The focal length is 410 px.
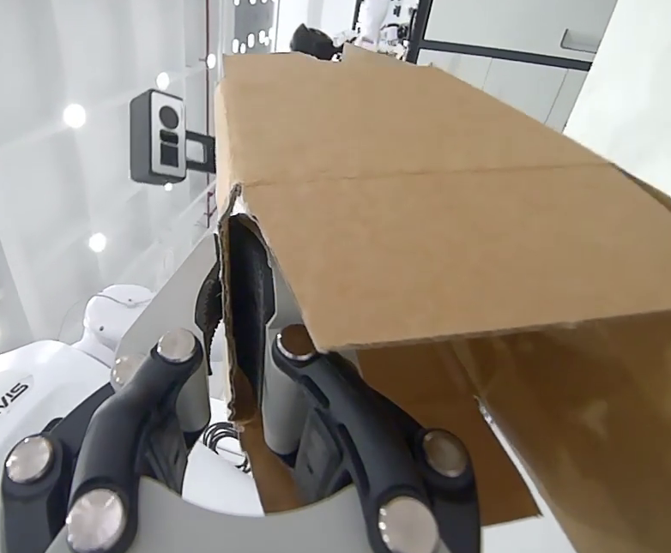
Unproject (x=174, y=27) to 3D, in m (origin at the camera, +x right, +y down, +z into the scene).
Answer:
(-2.527, -3.918, 5.862)

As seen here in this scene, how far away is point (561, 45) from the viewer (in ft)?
2.535

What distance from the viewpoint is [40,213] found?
4.248m

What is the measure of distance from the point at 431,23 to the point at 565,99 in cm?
29.7

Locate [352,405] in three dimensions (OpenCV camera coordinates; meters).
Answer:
(0.002, 0.023, 0.076)

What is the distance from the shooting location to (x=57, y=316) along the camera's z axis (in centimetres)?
468.3

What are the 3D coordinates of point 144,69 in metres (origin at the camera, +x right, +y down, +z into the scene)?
(-2.905, -3.136, 5.649)

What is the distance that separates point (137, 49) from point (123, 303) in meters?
6.470

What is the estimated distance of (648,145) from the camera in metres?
0.399

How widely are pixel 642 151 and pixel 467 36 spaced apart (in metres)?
0.506

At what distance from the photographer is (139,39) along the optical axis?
5377 mm

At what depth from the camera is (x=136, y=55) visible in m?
5.424

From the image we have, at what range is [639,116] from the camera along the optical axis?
1.389ft

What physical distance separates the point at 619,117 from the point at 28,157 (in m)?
5.279

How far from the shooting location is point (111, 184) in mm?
5216

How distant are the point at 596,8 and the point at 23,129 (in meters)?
5.273

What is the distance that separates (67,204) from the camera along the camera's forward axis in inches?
180.76
